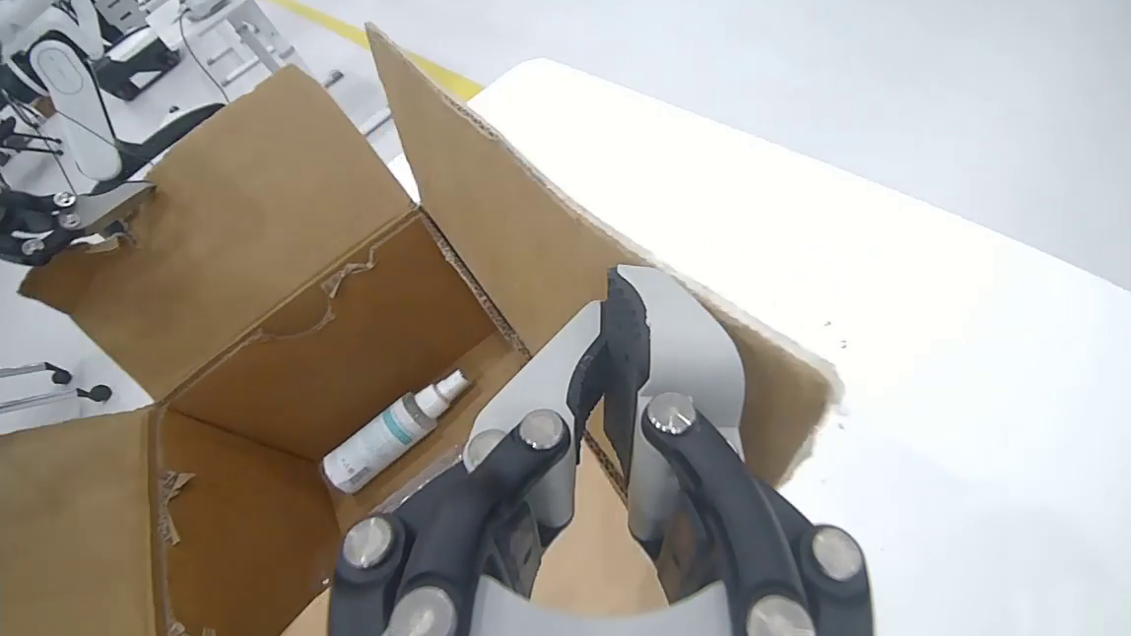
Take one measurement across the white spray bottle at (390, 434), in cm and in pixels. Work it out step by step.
Physical size ≈ 13.7 cm
Edges: (328, 484), (464, 376)
Apparent size = √((464 - 328)² + (484 - 376)²) = 174 px
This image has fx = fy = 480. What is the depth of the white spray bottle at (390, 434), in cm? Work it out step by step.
Depth = focal length · physical size / apparent size = 480 · 13.7 / 174 = 37.8 cm
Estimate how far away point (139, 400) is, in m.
1.515
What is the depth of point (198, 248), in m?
0.307
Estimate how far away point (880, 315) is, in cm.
36.0
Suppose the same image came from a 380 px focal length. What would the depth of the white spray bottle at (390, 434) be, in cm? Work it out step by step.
Depth = focal length · physical size / apparent size = 380 · 13.7 / 174 = 29.9 cm
